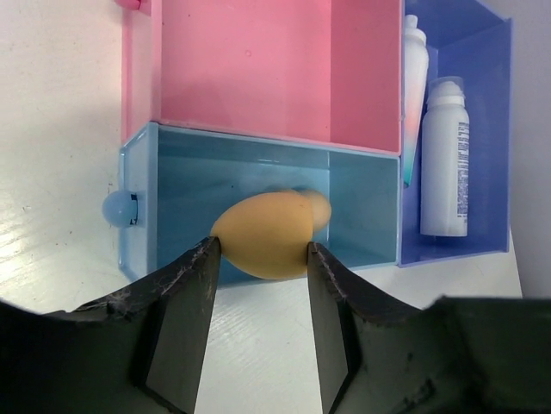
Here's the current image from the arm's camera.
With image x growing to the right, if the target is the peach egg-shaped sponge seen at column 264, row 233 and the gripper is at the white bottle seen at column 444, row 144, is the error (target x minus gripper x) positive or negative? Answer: Negative
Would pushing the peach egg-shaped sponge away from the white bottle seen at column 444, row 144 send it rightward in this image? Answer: No
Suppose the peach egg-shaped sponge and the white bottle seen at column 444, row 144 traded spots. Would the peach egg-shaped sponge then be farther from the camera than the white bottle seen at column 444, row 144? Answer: Yes
